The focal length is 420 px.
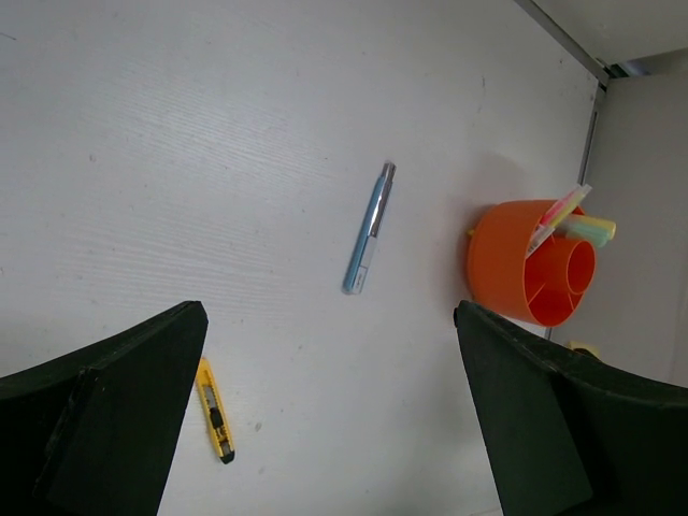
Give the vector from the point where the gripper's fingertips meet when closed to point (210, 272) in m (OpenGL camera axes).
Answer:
(-0.108, 0.009, -0.201)

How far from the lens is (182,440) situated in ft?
1.16

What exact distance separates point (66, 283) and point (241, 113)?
185 mm

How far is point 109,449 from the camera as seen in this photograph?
90 millimetres

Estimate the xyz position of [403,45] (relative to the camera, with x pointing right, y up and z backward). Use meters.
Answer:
(0.059, 0.227, -0.434)

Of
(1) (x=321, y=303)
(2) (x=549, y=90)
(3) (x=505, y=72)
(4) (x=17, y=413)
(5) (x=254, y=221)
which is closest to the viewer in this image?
(4) (x=17, y=413)

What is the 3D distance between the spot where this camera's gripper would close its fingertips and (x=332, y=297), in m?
0.27

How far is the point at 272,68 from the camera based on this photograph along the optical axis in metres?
0.36

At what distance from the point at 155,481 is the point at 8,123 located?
10.59 inches

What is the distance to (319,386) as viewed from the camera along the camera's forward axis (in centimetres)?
42.8

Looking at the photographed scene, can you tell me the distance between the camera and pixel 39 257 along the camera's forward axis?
0.927 ft

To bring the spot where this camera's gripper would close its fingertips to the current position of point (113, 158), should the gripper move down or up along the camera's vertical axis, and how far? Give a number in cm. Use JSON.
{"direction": "up", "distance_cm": 9.2}

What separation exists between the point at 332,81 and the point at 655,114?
0.59 metres

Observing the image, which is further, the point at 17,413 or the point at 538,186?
the point at 538,186

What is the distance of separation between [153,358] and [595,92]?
0.77 meters

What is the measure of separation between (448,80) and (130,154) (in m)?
0.35

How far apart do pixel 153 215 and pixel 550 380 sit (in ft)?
1.01

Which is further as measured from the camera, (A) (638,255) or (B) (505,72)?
(A) (638,255)

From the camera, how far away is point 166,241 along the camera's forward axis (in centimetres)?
32.7

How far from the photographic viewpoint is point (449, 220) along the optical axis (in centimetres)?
50.6

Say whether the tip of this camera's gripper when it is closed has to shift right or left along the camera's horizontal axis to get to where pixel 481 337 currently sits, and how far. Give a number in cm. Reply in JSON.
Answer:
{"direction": "right", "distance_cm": 4.6}

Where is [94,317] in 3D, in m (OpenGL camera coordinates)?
(-0.185, -0.039, -0.305)

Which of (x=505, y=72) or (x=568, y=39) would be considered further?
(x=568, y=39)

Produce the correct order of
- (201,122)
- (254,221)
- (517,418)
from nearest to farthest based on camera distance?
(517,418) → (201,122) → (254,221)

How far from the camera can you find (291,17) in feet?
1.19

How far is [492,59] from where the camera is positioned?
0.51 meters

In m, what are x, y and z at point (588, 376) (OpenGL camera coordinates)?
(0.047, -0.022, -0.081)
